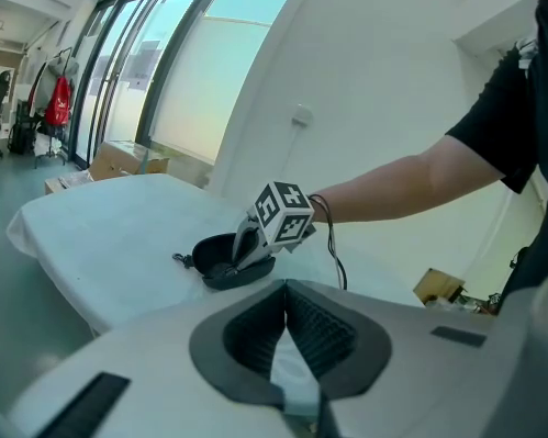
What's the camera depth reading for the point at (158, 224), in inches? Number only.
15.7
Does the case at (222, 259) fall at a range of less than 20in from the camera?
yep
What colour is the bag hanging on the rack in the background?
The bag hanging on the rack is red.
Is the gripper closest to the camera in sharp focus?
No, the gripper closest to the camera looks somewhat blurry.
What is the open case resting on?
The open case is resting on a table with a pale cover.
